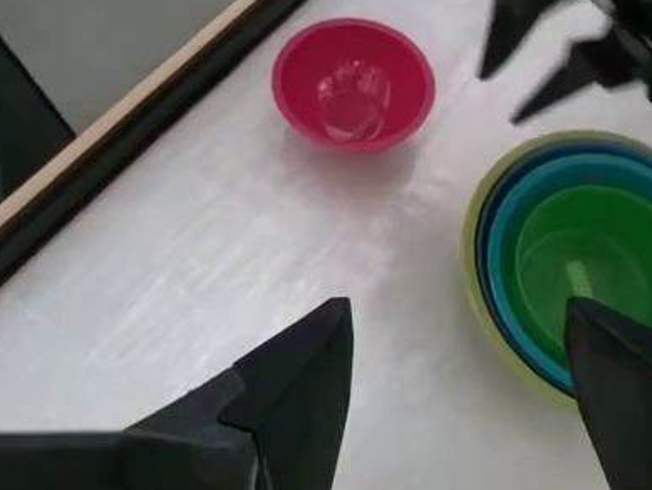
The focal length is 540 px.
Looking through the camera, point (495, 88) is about 48.2 cm away.
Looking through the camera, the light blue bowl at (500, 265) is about 32.3 cm away.
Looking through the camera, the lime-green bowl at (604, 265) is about 37.0 cm away.
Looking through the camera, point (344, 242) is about 41.5 cm away.
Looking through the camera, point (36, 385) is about 36.7 cm away.
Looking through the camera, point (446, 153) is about 45.1 cm away.
